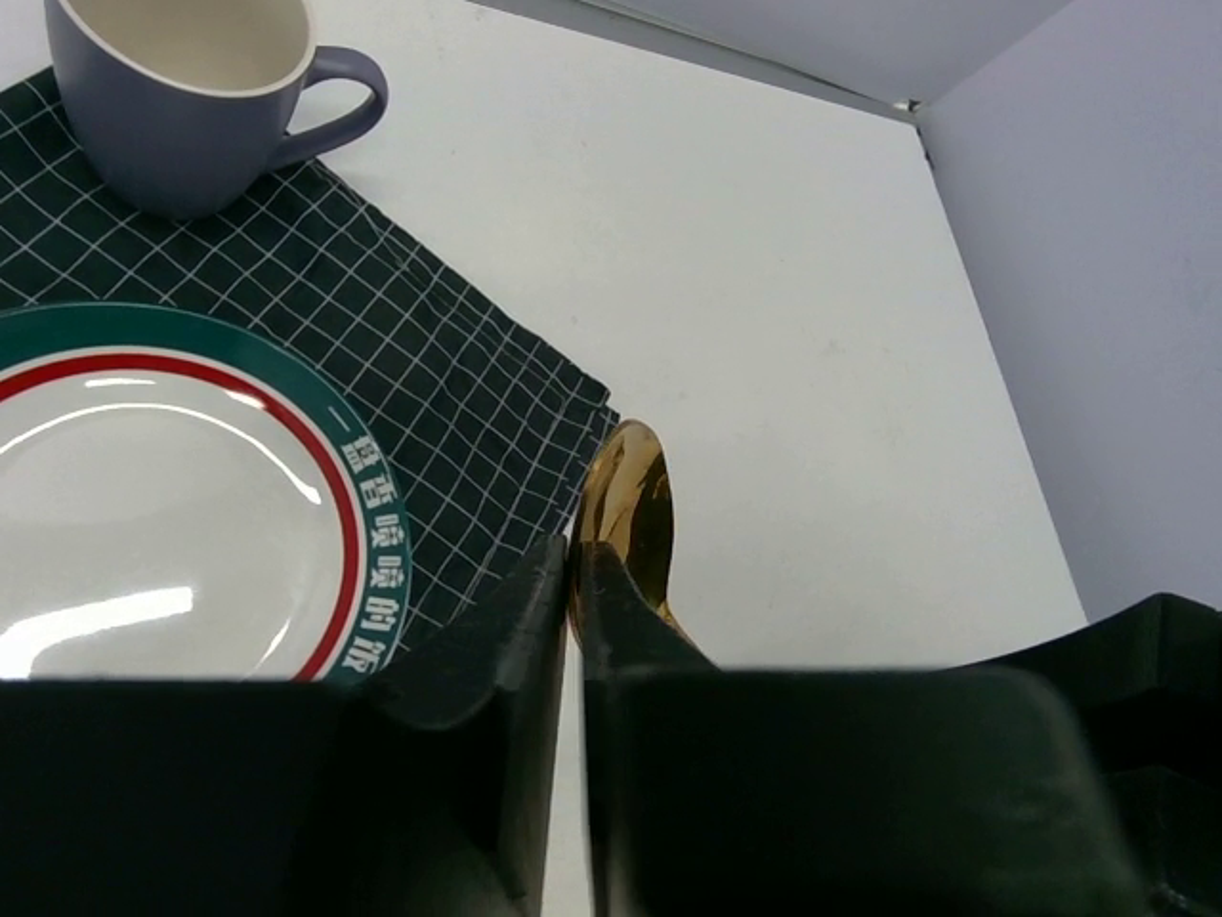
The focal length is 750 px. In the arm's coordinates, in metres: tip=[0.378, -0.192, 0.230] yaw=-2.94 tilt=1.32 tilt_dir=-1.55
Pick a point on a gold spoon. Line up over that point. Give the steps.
Gold spoon: at (625, 511)
Going straight down, the gripper lands at: (576, 555)
Offset right in the image ≈ 0.009 m
Offset up in the image ≈ 0.010 m
Image right, in the arm's axes = (cos(yaw), sin(yaw)) = (cos(-2.94), sin(-2.94)) = (-0.980, -0.200)
Image up, in the arm's axes = (-sin(yaw), cos(yaw)) = (0.200, -0.980)
Move = offset right * image right + offset up * image up = 0.009 * (-0.980, -0.200) + 0.010 * (0.200, -0.980) = (-0.007, -0.012) m
New position = tip + move = (0.378, -0.192) + (-0.007, -0.012) = (0.371, -0.204) m
Length of the move = sqrt((-0.007)^2 + (-0.012)^2) = 0.014 m
Already lined up (within 0.02 m)? 0.014 < 0.02, so yes
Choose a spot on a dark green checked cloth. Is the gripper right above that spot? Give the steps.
Dark green checked cloth: at (489, 425)
Going straight down, the gripper lands at: (576, 555)
Offset right in the image ≈ 0.068 m, ignoring height (the point only appears left of the landing spot because of the viewpoint)
Offset up in the image ≈ 0.124 m
Image right, in the arm's axes = (cos(yaw), sin(yaw)) = (cos(-2.94), sin(-2.94)) = (-0.980, -0.200)
Image up, in the arm's axes = (-sin(yaw), cos(yaw)) = (0.200, -0.980)
Move = offset right * image right + offset up * image up = 0.068 * (-0.980, -0.200) + 0.124 * (0.200, -0.980) = (-0.042, -0.135) m
New position = tip + move = (0.378, -0.192) + (-0.042, -0.135) = (0.336, -0.327) m
Length of the move = sqrt((-0.042)^2 + (-0.135)^2) = 0.141 m
Lined up (within 0.02 m)? 0.141 >= 0.02, so no
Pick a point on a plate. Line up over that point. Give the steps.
Plate: at (205, 520)
Going straight down, the gripper lands at: (576, 555)
Offset right in the image ≈ -0.051 m
Offset up in the image ≈ 0.051 m
Image right, in the arm's axes = (cos(yaw), sin(yaw)) = (cos(-2.94), sin(-2.94)) = (-0.980, -0.200)
Image up, in the arm's axes = (-sin(yaw), cos(yaw)) = (0.200, -0.980)
Move = offset right * image right + offset up * image up = -0.051 * (-0.980, -0.200) + 0.051 * (0.200, -0.980) = (0.060, -0.040) m
New position = tip + move = (0.378, -0.192) + (0.060, -0.040) = (0.438, -0.232) m
Length of the move = sqrt(0.060^2 + (-0.040)^2) = 0.072 m
Already lined up (within 0.02 m)? 0.072 >= 0.02, so no
